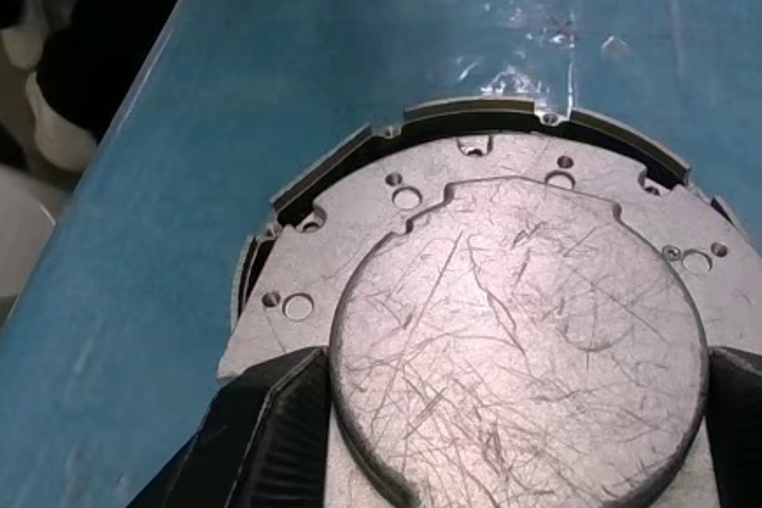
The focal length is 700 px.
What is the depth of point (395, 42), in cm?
22.4
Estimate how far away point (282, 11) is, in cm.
23.5
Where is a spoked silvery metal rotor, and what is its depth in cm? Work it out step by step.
Pixel: (519, 281)
Opposite edges: (235, 326), (706, 450)
Size in the image = √((706 − 235)² + (450 − 326)²) = 487 px
Physical size ≈ 7.1 cm
Depth = focal length × physical size / size in the image = 700 × 7.1 / 487 = 10.2 cm
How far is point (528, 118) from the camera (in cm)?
14.0
